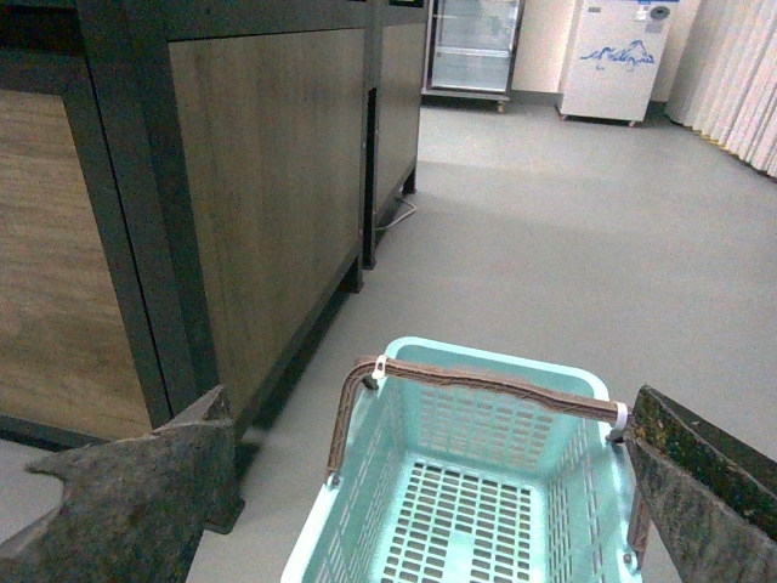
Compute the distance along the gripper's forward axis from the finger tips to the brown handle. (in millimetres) about 230 mm
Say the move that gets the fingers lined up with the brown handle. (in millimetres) right 161 mm, down 216 mm
